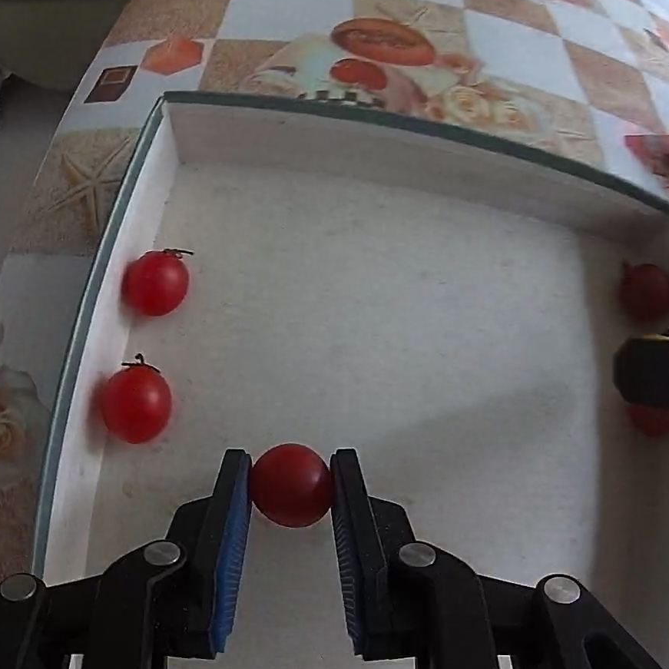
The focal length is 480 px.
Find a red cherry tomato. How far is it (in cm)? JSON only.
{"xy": [289, 481], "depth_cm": 11.2}
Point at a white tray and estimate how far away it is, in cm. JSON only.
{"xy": [404, 290], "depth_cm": 15.7}
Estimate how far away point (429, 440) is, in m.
0.142
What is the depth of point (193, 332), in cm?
15.1
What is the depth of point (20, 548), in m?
0.131
